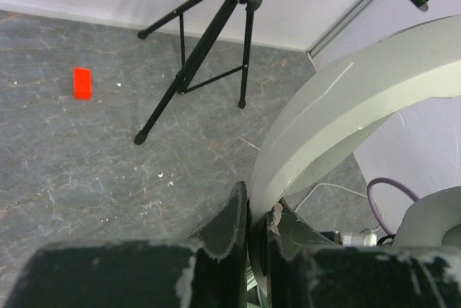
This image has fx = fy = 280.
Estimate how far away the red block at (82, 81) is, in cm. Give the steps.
Real span ≈ 5.8 cm
Edges: (82, 68), (82, 99)
Apparent span = 99 − 68 = 31 px
Depth = focal length × real span / apparent span = 280 × 5.8 / 31 = 52.4 cm
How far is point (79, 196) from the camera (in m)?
0.447
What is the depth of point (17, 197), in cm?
40.5
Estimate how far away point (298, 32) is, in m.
0.889
